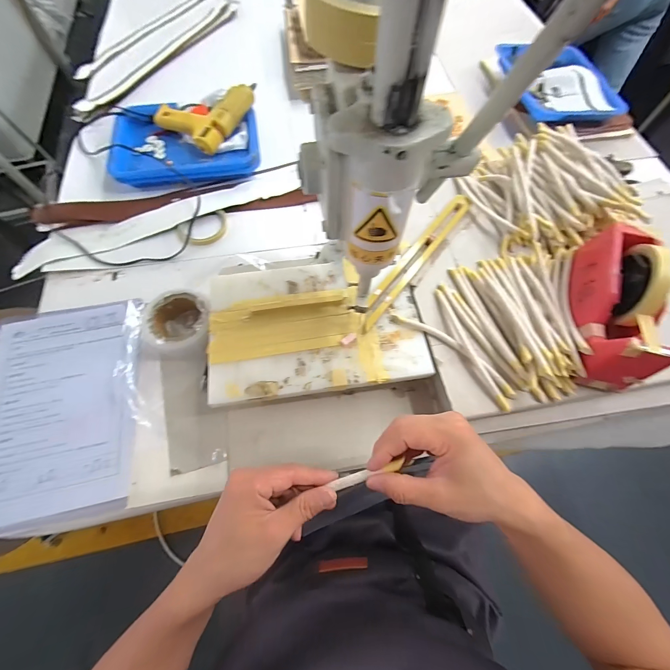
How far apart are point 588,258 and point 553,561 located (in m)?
0.384

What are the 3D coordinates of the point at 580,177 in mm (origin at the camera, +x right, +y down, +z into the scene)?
(379, -243, 489)

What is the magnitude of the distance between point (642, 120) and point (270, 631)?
2.175m

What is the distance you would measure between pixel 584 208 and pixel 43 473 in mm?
839

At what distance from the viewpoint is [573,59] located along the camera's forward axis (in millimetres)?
728

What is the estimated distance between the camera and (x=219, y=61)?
763mm

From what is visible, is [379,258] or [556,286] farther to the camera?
[556,286]

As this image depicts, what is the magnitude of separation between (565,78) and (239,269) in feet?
2.693

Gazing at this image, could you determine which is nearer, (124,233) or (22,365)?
(22,365)

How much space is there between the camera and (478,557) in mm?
535

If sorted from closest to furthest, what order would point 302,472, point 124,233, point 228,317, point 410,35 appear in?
point 410,35 < point 302,472 < point 228,317 < point 124,233

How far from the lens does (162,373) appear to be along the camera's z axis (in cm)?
47.4

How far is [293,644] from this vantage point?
30.0 centimetres

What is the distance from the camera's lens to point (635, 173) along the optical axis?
24.98 inches

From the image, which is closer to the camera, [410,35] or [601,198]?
[410,35]

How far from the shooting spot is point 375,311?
1.472 ft

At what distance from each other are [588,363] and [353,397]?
0.303 meters

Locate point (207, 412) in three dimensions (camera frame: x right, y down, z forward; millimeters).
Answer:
(-183, 111, 455)

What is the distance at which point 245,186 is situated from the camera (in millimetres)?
607

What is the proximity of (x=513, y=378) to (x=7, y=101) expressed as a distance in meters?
1.988

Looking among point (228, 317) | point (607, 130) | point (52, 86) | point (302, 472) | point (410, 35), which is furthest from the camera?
point (52, 86)

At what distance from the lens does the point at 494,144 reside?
2.311 feet

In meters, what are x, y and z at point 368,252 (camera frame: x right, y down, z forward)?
(0.033, -0.080, 0.305)
